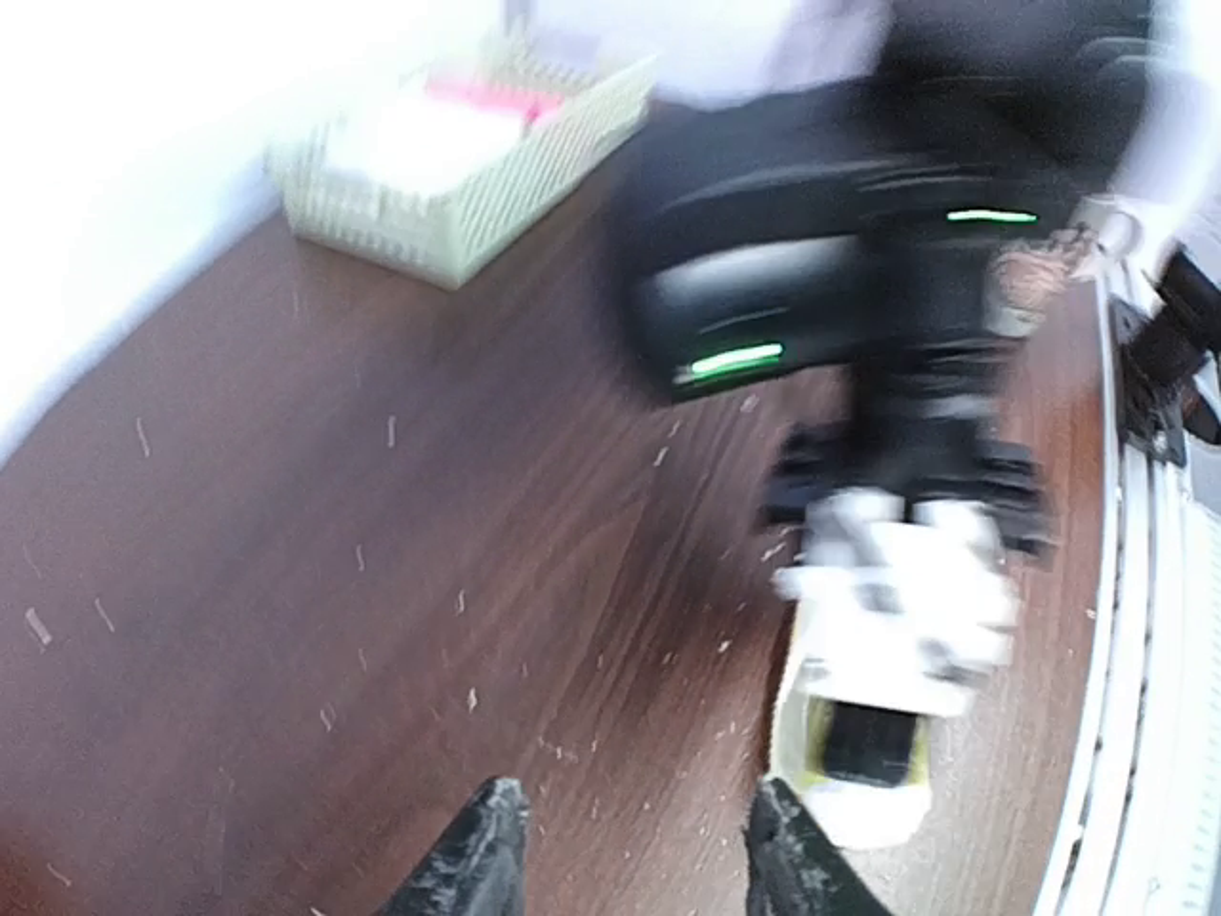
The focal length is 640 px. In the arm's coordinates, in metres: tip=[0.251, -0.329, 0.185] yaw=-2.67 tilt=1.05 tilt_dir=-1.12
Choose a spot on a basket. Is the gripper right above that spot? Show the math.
Basket: at (439, 237)
Where the gripper would land: (613, 853)
Error right in the image: about -0.125 m
Error up in the image: about 0.343 m
Image right, in the arm's axes = (cos(yaw), sin(yaw)) = (cos(-2.67), sin(-2.67)) = (-0.891, -0.454)
Image up, in the arm's axes = (-sin(yaw), cos(yaw)) = (0.454, -0.891)
Move = error right * image right + error up * image up = -0.125 * (-0.891, -0.454) + 0.343 * (0.454, -0.891) = (0.267, -0.249) m
New position = tip + move = (0.251, -0.329) + (0.267, -0.249) = (0.518, -0.578) m
Length of the move = sqrt(0.267^2 + (-0.249)^2) = 0.365 m
Lined up (within 0.02 m)? 0.365 >= 0.02, so no
